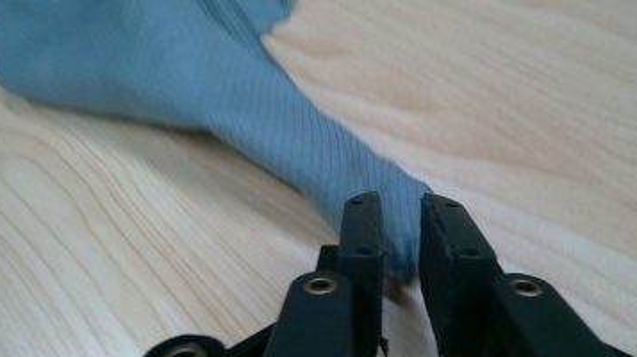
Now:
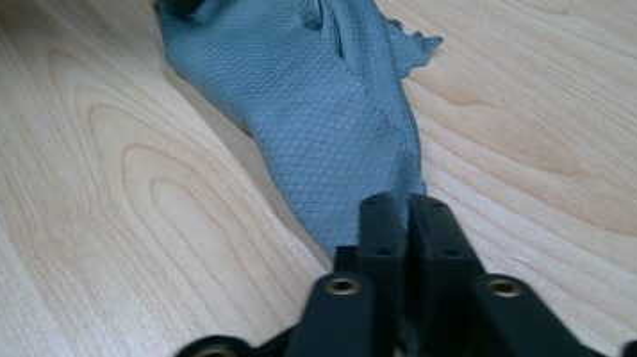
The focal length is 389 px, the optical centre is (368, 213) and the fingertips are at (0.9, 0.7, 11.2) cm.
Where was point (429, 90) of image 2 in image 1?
[291, 44]
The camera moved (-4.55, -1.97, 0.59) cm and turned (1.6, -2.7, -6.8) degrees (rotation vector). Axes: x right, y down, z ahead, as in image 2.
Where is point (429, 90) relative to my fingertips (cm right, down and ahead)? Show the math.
Same point in image 1: (291, 44)
Lens distortion: small
With the camera's turn undone = (291, 44) rotated by (-1.6, 2.7, 6.8) degrees = (330, 51)
Shift in x = 330 - 429 = -99 px
Pixels from centre = 330 - 368 = -38 px
Depth = (focal length * move right - pixels from centre * move ahead) / shift = (389 * (-4.55) - (-38) * 0.59) / (-99) = (-1769.95 - (-22.42)) / (-99) = -1747.53 / (-99) = 17.7 cm
Right of the camera = (x - centre x) * depth / focal length = (429 - 368) * 17.7 / 389 = 2.8 cm
Down from the camera = (y - centre y) * depth / focal length = (90 - 213) * 17.7 / 389 = -5.6 cm
Offset = (right, down, depth) - fingertips = (2.8, -5.6, 17.7) - (0.9, 0.7, 11.2) = (1.9, -6.3, 6.5) cm
Would closing now pinch that exact spot? no
